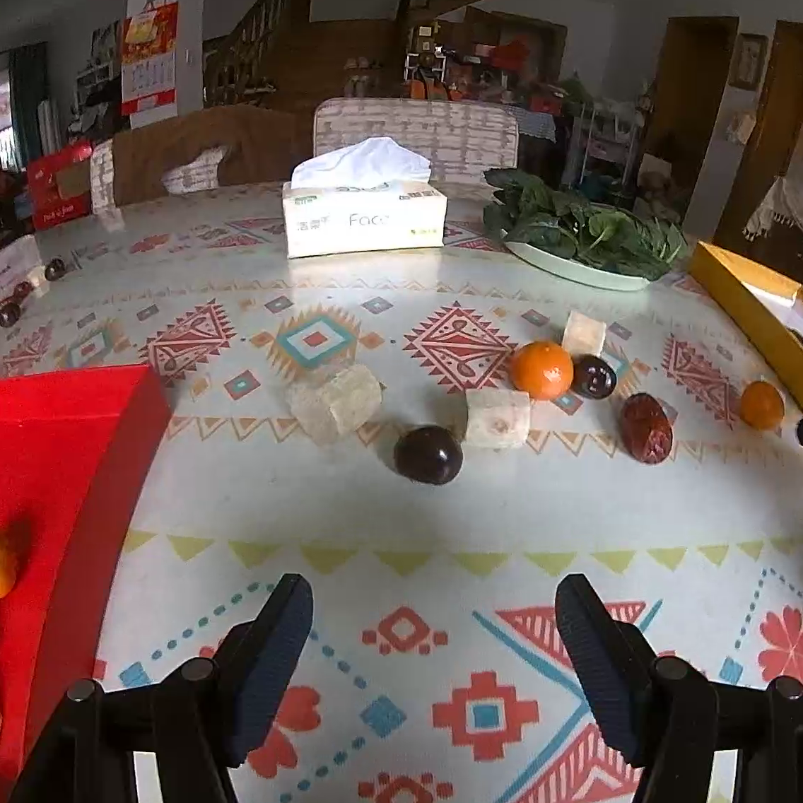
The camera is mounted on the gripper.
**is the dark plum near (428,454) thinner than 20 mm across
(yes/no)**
no

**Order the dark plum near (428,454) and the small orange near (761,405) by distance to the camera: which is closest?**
The dark plum sits closer.

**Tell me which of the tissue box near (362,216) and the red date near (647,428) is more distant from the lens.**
The tissue box, it's more distant.

